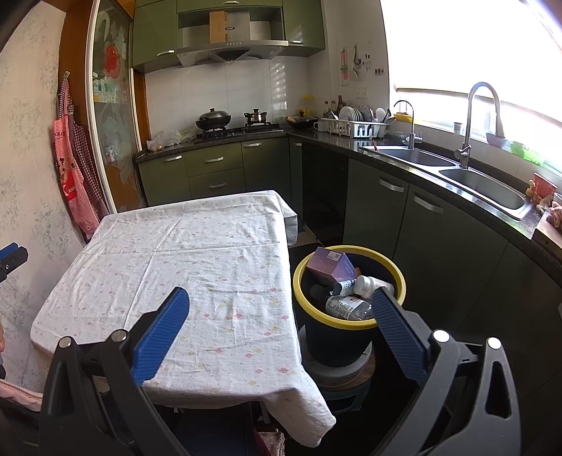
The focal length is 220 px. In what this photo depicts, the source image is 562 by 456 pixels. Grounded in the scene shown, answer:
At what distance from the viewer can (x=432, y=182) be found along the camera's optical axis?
1.797 feet

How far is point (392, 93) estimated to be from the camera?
117.2cm

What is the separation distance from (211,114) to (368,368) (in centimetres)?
192.7

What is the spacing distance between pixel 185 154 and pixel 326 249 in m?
1.496

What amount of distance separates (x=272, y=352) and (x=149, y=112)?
229.6cm

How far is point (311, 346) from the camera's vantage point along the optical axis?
1.612 feet

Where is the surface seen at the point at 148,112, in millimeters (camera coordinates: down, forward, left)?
(-1134, 1657, 1288)

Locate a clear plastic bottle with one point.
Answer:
[349,306]

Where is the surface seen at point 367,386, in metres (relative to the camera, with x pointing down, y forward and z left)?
(0.493, 0.520, -0.271)

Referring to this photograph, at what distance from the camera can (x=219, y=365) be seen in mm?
234

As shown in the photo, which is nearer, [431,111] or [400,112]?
[431,111]

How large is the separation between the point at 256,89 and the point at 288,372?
2280 mm

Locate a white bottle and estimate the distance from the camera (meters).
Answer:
[364,285], 0.399 meters

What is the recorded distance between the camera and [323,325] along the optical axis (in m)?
0.387

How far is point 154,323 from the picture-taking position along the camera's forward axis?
2.93 inches

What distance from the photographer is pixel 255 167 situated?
1748 millimetres

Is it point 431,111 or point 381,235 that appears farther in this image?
point 431,111

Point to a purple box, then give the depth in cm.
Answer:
(330, 265), 42.5 cm

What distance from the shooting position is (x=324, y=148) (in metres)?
1.184

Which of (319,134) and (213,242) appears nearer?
(213,242)
